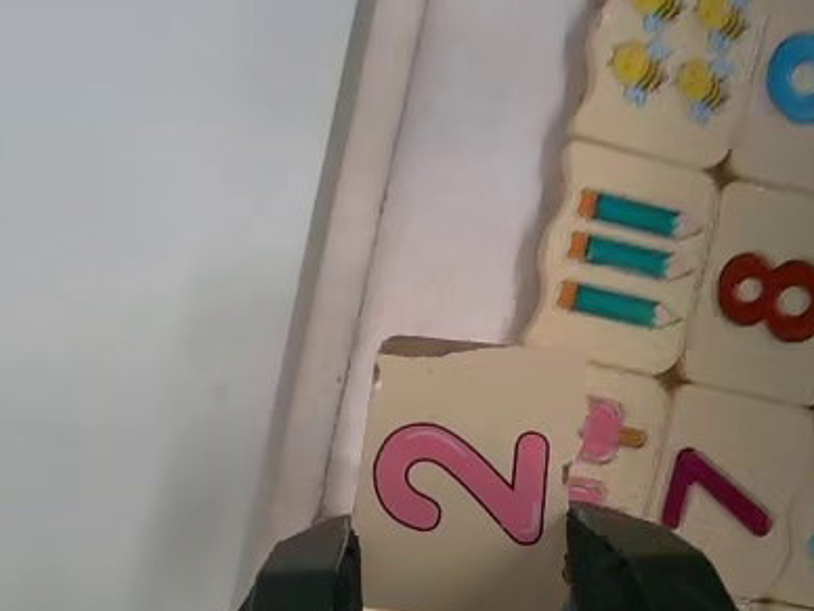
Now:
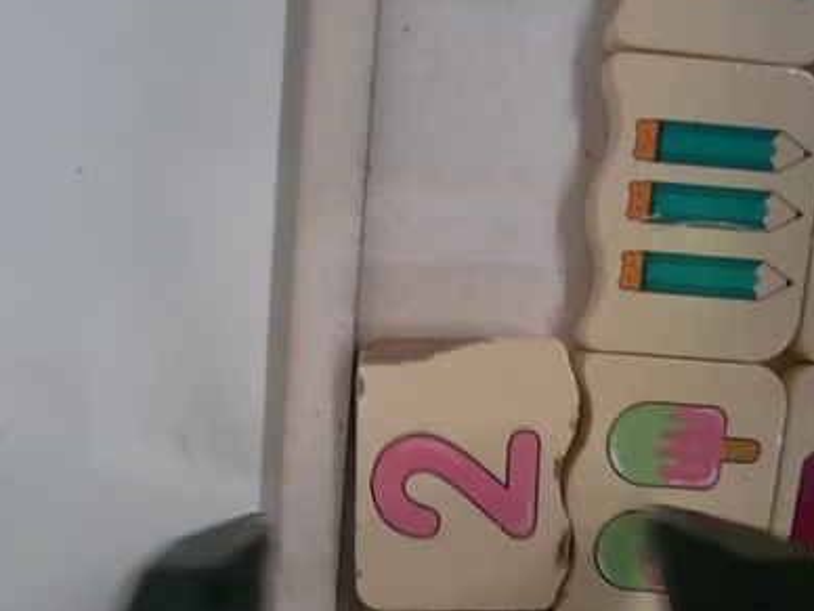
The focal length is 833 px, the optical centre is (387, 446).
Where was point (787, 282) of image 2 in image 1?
[677, 319]
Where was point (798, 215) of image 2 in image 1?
[689, 272]
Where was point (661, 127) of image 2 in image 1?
[599, 196]
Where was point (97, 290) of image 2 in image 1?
[172, 254]
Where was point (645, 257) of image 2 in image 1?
[577, 287]
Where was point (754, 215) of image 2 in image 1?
[658, 268]
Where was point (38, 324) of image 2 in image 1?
[124, 272]
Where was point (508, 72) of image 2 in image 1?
[495, 142]
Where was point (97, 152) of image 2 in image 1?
[189, 153]
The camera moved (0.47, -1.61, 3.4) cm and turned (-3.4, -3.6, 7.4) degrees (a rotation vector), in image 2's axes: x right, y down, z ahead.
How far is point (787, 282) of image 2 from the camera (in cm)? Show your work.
In image 1: (677, 319)
Lens distortion: small
Corrected for the turn = (677, 319) rotated by (3.4, 3.6, -7.4) degrees = (718, 223)
Shift in x = 718 − 787 = -69 px
Pixels from centre = 718 − 387 = 331 px
Depth = (focal length × move right − pixels from centre × move ahead) ÷ shift = (833 × 0.47 − 331 × 3.4) ÷ (-69) = (391.51 − 1125.4) ÷ (-69) = -733.89 ÷ (-69) = 10.6 cm
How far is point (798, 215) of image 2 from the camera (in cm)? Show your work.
In image 1: (689, 272)
Lens distortion: small
Corrected for the turn = (689, 272) rotated by (3.4, 3.6, -7.4) degrees = (725, 172)
Shift in x = 725 − 798 = -73 px
Pixels from centre = 725 − 387 = 338 px
Depth = (focal length × move right − pixels from centre × move ahead) ÷ shift = (833 × 0.47 − 338 × 3.4) ÷ (-73) = (391.51 − 1149.2) ÷ (-73) = -757.69 ÷ (-73) = 10.4 cm
